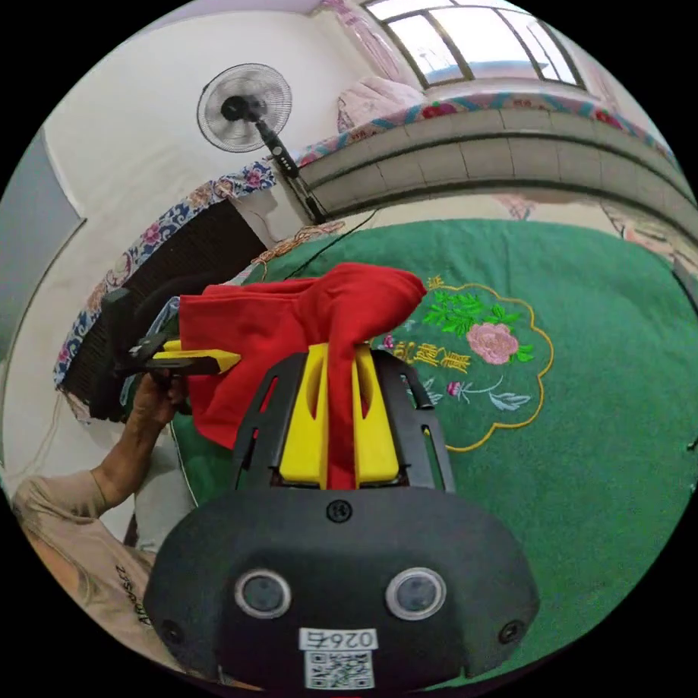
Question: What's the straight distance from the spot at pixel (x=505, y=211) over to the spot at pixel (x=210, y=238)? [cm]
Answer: 139 cm

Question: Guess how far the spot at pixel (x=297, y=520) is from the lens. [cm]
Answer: 4 cm

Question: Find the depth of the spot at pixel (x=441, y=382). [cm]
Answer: 25 cm

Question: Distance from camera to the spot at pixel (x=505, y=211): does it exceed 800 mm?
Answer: no

